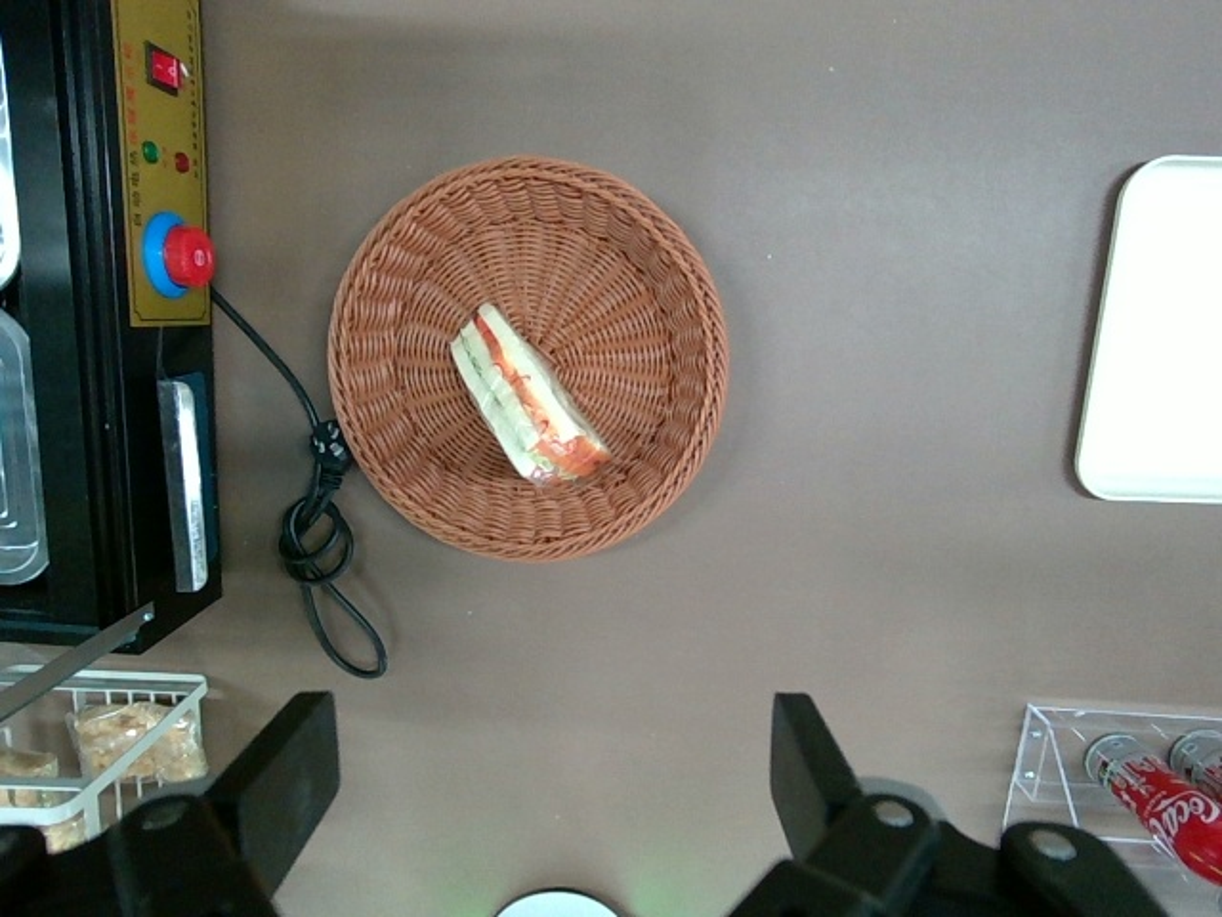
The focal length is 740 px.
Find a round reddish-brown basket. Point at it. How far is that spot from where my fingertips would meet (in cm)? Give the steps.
Where the fingertips would meet: at (561, 705), depth ~ 16.3 cm
Round reddish-brown basket: at (629, 247), depth ~ 55.1 cm
Forward = object depth - fingertip depth = 55.1 - 16.3 = 38.8 cm
Right of the fingertips ~ 2.2 cm
Down from the fingertips ~ -21.7 cm
Total distance = sqrt(forward**2 + right**2 + down**2) = sqrt(38.8**2 + 2.2**2 + (-21.7)**2) = 44.5 cm
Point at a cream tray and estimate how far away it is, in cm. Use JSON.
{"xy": [1156, 327], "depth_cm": 58.0}
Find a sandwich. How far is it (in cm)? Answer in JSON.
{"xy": [526, 394], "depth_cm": 50.2}
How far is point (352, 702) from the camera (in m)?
0.660
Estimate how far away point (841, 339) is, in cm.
58.9
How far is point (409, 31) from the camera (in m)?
0.547
